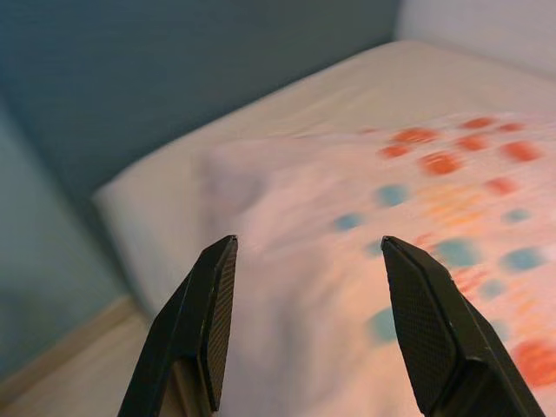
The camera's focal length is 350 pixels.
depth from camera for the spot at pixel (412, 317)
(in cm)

8.8

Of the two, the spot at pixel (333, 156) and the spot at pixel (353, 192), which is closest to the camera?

spot at pixel (353, 192)

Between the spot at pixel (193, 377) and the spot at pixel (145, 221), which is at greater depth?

spot at pixel (145, 221)

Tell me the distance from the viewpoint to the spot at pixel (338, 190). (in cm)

30.0

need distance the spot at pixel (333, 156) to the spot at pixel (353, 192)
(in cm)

5.8

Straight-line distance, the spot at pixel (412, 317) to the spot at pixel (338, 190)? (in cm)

21.6

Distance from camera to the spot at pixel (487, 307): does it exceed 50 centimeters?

Nope.

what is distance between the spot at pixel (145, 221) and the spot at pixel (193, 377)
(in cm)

39.4

